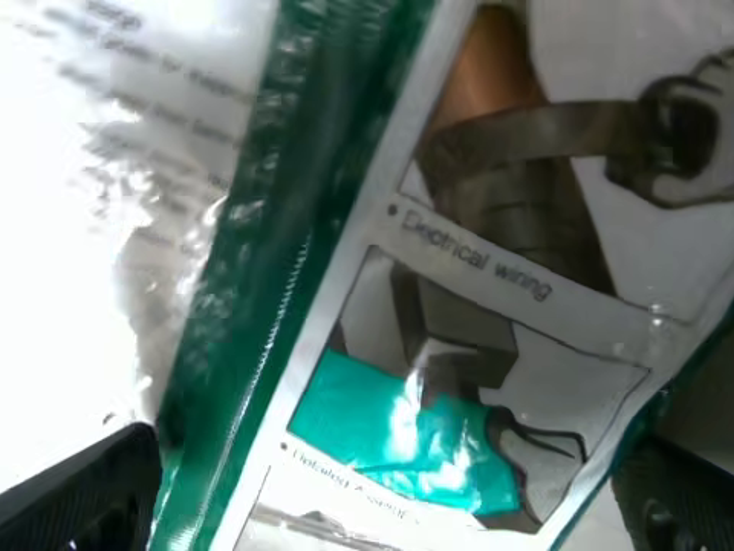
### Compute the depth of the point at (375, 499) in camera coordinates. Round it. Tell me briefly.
The point at (375, 499) sits about 0.09 m away.

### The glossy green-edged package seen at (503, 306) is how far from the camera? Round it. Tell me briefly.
It's about 0.08 m away.

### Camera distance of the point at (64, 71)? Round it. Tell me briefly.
0.08 m from the camera.

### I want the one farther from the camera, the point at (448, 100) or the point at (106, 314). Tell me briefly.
The point at (106, 314) is further away.

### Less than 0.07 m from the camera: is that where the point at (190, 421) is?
No.

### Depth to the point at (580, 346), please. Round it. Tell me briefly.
Looks like 0.08 m.

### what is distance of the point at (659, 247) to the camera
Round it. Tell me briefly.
It's 0.07 m away.

